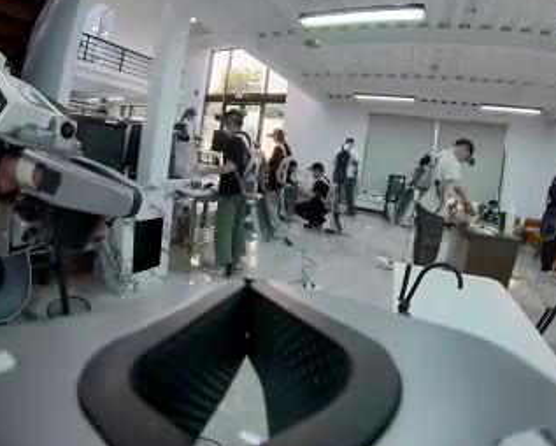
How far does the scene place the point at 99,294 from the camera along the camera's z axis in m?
1.804

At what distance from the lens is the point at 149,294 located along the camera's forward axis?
2.025 metres

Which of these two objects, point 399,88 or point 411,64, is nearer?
point 411,64

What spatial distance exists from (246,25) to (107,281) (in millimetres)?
3486

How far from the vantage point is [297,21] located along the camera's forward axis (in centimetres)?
266.2

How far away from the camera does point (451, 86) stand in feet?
13.307

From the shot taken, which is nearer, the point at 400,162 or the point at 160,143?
the point at 160,143

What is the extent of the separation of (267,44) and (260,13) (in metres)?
0.678

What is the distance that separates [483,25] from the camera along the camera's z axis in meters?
2.045

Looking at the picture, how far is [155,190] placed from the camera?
6.397ft

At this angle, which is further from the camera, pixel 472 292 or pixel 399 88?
pixel 399 88

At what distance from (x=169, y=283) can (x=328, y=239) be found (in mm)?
2742

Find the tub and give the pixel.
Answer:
[483,313]

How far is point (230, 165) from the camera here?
2.330m

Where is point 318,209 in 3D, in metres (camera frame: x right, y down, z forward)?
(0.727, -0.225, 4.794)

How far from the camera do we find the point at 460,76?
3652 millimetres

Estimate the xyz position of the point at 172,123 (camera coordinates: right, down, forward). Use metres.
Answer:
(-1.054, -0.960, 2.360)

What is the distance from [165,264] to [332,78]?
14.237 ft
